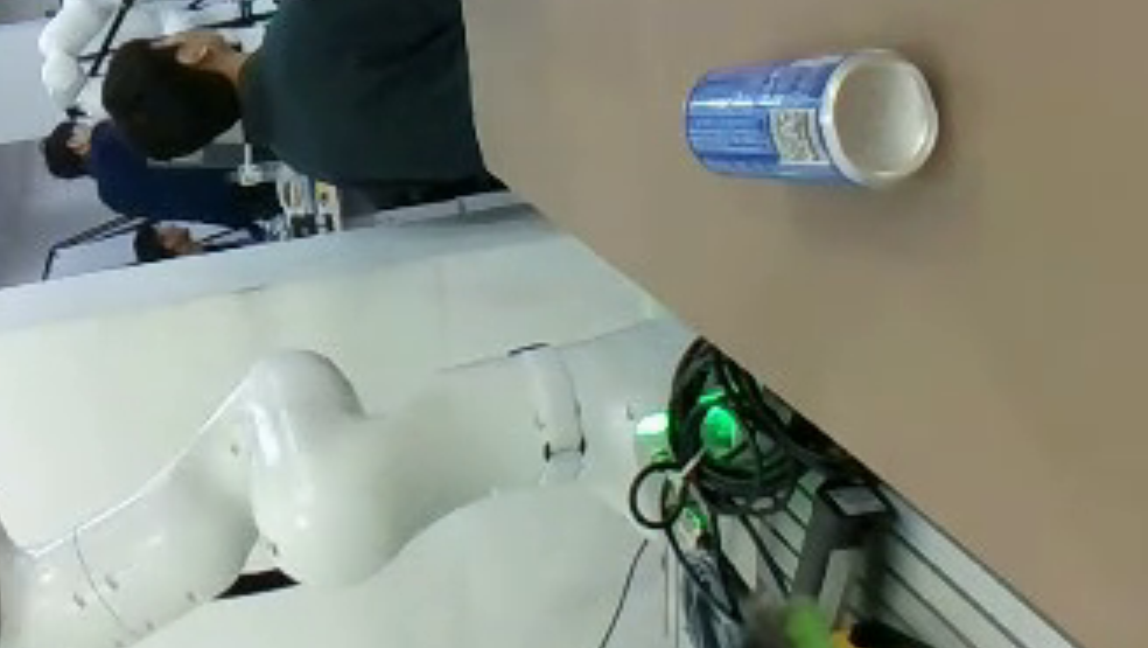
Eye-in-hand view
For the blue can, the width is 5cm.
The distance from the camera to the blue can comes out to 45cm.
